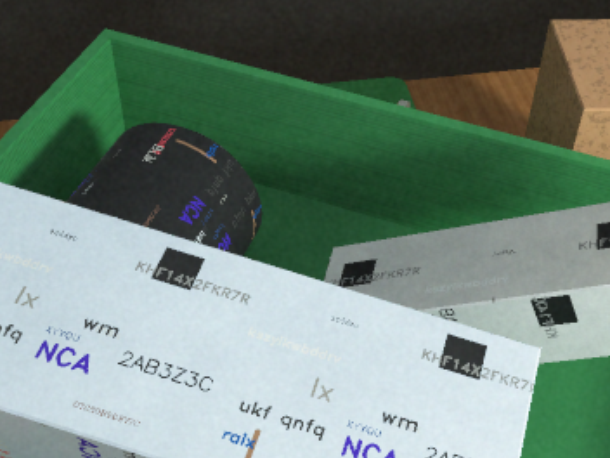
<question>The box at pixel <182, 396> is how far from the camera? A rough figure will do.</question>
<answer>0.29 meters</answer>
<question>Give me the range from the camera to the point at <345, 431>. A rough figure will do.</question>
<answer>0.29 meters</answer>
<question>Need the farther of the point at <472, 134> and the point at <286, 297> from the camera.</question>
<answer>the point at <472, 134></answer>
<question>Taking 0.4 meters as the threshold, is the point at <288, 0> beyond it from the camera? True or false?</question>
<answer>true</answer>
<question>Could you estimate how far the point at <463, 327> is from the camera? A rough figure will do.</question>
<answer>0.31 meters</answer>
<question>Estimate how far from the lens the point at <420, 300> is. A rough figure will do.</question>
<answer>0.38 meters</answer>
<question>What is the distance between the camera and the point at <420, 361>? A rough figure will do.</question>
<answer>0.30 meters</answer>
<question>How far do you reckon the box at pixel <182, 396> is from the point at <463, 327>? A rough figure will do.</question>
<answer>0.09 meters</answer>
